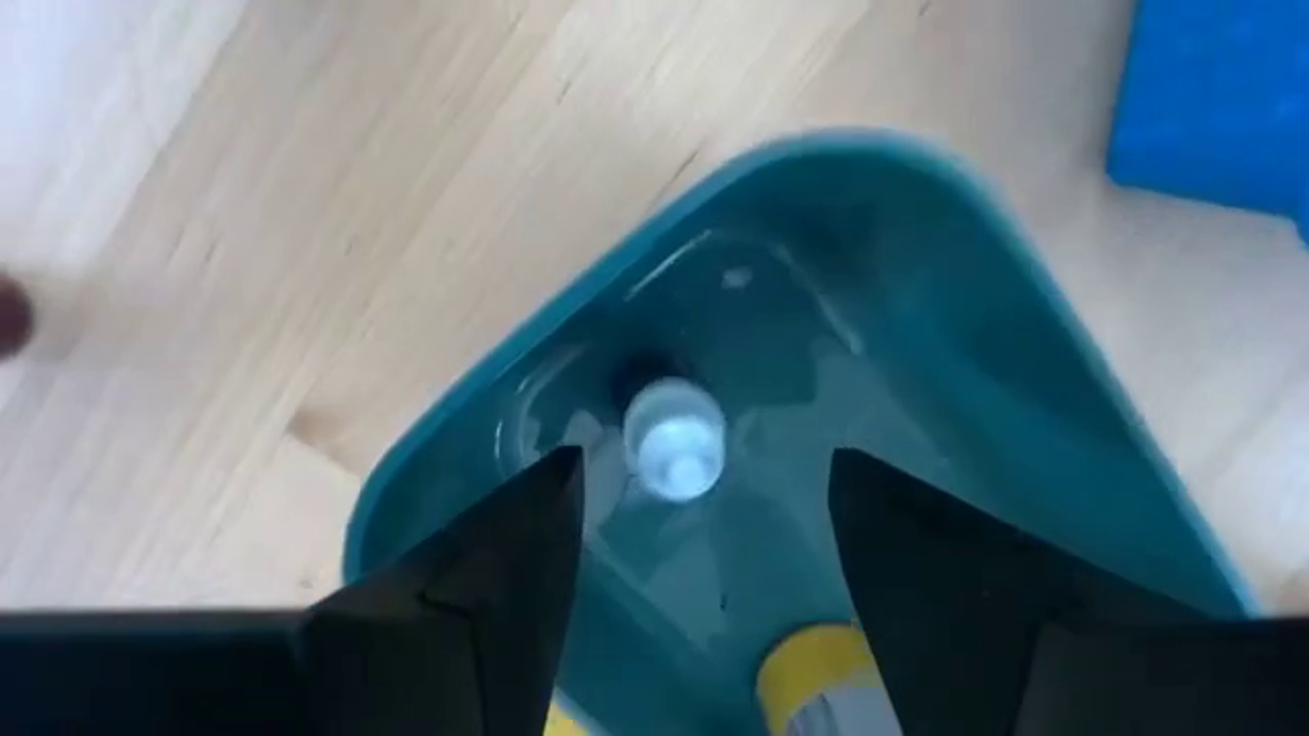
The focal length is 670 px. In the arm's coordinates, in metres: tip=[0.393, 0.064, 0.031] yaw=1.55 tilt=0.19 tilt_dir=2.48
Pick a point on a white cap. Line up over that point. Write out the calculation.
White cap: at (671, 442)
Spot straight below the gripper: (715, 478)
Error right in the picture ≈ -0.008 m
Error up in the picture ≈ 0.008 m
Picture right, in the arm's axes = (cos(yaw), sin(yaw)) = (cos(1.55), sin(1.55)) = (0.021, 1.000)
Picture up, in the arm's axes = (-sin(yaw), cos(yaw)) = (-1.000, 0.021)
Move = error right * picture right + error up * picture up = -0.008 * (0.021, 1.000) + 0.008 * (-1.000, 0.021) = (-0.008, -0.008) m
New position = tip + move = (0.393, 0.064) + (-0.008, -0.008) = (0.385, 0.056) m
Distance to move = sqrt((-0.008)^2 + (-0.008)^2) = 0.011 m
Already lined up (within 0.02 m)? 0.011 < 0.02, so yes
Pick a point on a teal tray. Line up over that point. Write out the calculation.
Teal tray: at (982, 350)
Spot straight below the gripper: (715, 478)
Error right in the picture ≈ 0.047 m
Error up in the picture ≈ 0.019 m
Picture right, in the arm's axes = (cos(yaw), sin(yaw)) = (cos(1.55), sin(1.55)) = (0.021, 1.000)
Picture up, in the arm's axes = (-sin(yaw), cos(yaw)) = (-1.000, 0.021)
Move = error right * picture right + error up * picture up = 0.047 * (0.021, 1.000) + 0.019 * (-1.000, 0.021) = (-0.018, 0.047) m
New position = tip + move = (0.393, 0.064) + (-0.018, 0.047) = (0.375, 0.111) m
Distance to move = sqrt((-0.018)^2 + 0.047^2) = 0.050 m
Already lined up (within 0.02 m)? 0.050 >= 0.02, so no
